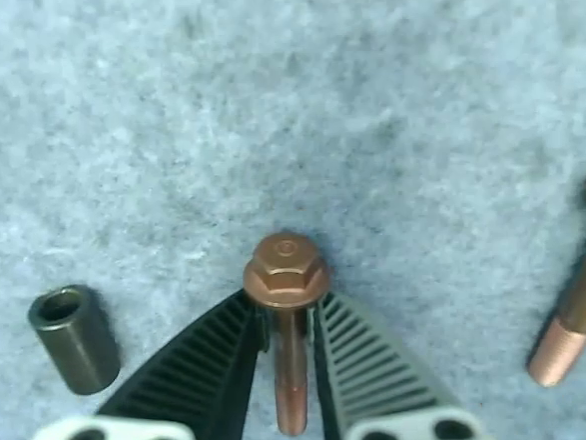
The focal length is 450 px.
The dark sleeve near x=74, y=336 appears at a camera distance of 12.9 cm.
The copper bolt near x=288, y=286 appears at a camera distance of 10.1 cm.
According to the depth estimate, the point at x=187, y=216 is 11.5 cm from the camera.
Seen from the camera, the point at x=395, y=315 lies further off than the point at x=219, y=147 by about 2.5 cm.
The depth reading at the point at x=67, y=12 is 8.9 cm.
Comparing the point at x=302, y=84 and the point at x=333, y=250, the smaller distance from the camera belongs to the point at x=302, y=84.
